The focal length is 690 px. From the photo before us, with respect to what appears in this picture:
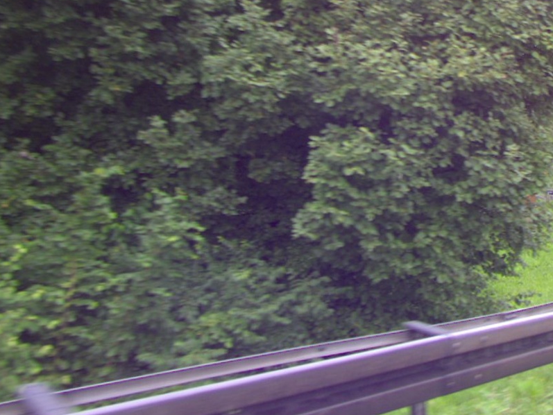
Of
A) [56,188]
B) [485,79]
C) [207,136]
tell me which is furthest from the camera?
[207,136]

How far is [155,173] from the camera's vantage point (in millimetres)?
7854

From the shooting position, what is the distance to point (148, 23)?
27.9 ft

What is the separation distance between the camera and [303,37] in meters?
7.92

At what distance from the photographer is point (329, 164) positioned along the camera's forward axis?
6.67m

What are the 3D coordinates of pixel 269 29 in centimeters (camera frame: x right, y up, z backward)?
(-6, 175, -706)

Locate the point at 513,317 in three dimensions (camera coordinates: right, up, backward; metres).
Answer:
(5.33, -2.38, -15.05)

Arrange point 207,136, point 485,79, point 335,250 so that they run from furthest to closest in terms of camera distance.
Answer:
point 207,136, point 335,250, point 485,79

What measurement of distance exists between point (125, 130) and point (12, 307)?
7.26 feet

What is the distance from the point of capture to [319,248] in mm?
7121

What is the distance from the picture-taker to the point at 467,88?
22.0 ft

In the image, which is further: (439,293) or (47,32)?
(439,293)

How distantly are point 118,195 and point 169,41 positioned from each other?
1.94m

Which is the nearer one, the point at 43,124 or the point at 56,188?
the point at 56,188

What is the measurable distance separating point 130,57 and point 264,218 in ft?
8.25

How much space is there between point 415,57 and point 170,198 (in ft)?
9.27

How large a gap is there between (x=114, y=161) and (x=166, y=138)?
787mm

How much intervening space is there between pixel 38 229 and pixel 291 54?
2987mm

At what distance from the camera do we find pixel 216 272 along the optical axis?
7284 millimetres

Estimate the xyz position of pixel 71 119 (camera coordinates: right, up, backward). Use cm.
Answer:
(-231, 97, -816)

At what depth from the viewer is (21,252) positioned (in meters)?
7.29

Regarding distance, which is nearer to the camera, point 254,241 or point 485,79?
point 485,79

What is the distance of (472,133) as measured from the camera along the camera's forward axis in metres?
6.85
